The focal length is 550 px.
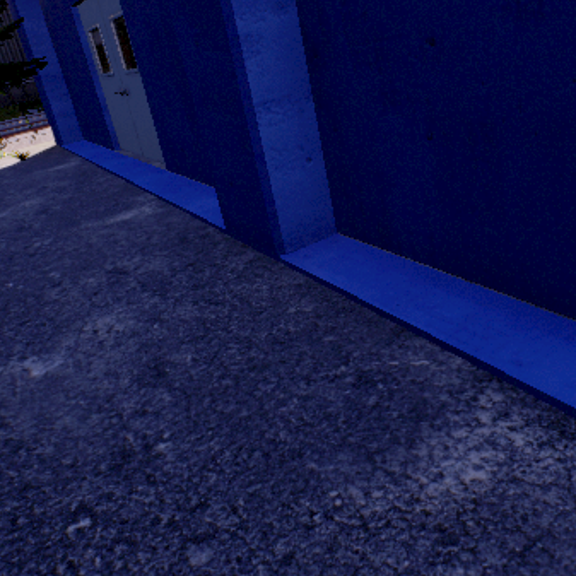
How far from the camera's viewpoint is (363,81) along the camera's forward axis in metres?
3.10

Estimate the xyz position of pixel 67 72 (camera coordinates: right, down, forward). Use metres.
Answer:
(-4.62, -4.54, 10.94)

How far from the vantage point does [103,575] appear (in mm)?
1926

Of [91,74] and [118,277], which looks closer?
[118,277]

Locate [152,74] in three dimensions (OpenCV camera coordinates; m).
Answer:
(-1.62, -2.58, 6.29)

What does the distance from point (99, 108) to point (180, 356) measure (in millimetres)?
7921

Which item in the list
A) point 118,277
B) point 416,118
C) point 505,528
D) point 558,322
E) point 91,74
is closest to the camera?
point 505,528

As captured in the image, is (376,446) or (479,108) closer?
(376,446)

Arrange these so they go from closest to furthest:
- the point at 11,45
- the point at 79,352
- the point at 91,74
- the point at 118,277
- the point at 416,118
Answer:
the point at 416,118
the point at 79,352
the point at 118,277
the point at 91,74
the point at 11,45

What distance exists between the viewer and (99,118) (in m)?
9.83

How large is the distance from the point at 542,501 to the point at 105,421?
6.12 feet

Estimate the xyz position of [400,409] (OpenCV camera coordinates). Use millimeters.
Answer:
(464, 484, 2336)

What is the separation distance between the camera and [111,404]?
9.12 ft

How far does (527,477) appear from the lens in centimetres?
192

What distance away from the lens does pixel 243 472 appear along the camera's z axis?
7.22ft

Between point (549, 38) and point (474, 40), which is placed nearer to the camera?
point (549, 38)

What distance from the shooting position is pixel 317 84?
3.51 metres

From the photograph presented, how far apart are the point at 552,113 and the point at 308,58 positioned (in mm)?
1794

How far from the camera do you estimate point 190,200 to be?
18.7ft

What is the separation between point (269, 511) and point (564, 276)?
1.62 metres

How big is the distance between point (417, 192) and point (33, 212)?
5.45 metres

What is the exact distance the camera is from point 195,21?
355 centimetres

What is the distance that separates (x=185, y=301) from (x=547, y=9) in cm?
262
